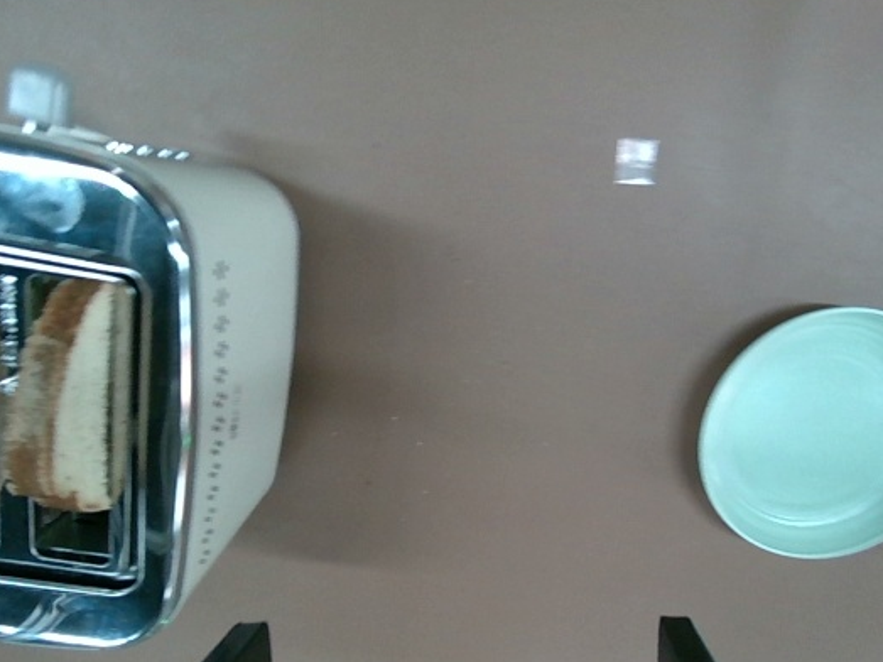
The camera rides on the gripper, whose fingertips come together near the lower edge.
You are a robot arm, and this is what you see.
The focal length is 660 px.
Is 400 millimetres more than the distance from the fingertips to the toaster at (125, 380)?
Yep.
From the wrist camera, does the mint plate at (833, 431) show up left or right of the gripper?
Right.
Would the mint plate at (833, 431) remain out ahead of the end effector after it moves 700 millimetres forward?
Nope.
